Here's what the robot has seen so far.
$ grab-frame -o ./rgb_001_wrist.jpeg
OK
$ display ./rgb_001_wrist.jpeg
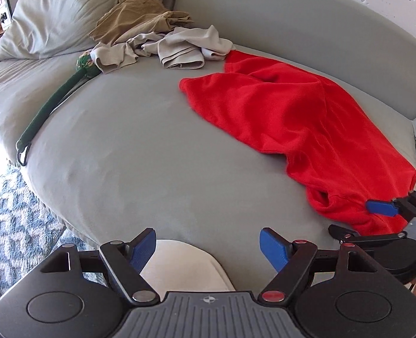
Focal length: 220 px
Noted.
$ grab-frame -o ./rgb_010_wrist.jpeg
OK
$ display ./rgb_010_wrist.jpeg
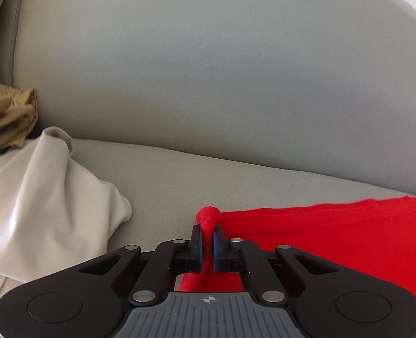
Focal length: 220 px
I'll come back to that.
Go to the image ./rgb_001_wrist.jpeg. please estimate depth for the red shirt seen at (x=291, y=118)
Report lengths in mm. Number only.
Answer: 318
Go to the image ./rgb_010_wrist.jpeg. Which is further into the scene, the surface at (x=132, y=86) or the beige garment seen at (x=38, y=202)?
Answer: surface at (x=132, y=86)
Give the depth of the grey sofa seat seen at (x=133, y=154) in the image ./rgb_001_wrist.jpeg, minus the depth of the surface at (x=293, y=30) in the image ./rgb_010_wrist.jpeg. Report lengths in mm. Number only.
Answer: 103
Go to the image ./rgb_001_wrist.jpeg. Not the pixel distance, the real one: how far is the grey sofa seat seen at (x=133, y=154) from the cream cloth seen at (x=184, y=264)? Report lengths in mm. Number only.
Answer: 163
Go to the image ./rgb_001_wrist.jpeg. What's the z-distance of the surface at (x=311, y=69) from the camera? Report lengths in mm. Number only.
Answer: 524
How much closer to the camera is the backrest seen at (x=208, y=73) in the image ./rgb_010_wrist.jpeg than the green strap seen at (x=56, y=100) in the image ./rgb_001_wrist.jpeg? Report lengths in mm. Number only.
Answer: 164
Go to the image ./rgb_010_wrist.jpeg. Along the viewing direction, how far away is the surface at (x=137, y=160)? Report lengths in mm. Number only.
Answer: 223
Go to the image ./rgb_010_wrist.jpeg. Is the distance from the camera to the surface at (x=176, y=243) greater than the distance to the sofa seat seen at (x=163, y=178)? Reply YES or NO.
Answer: NO
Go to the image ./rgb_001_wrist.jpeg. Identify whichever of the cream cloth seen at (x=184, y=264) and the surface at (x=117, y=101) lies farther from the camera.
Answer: surface at (x=117, y=101)
